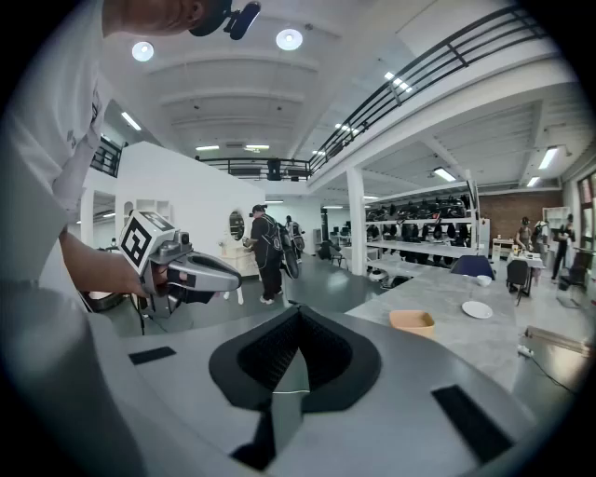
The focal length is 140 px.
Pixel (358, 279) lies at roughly 278 centimetres from the camera.
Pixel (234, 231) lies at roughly 249 centimetres from the camera.
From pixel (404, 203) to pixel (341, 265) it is 247 centimetres.
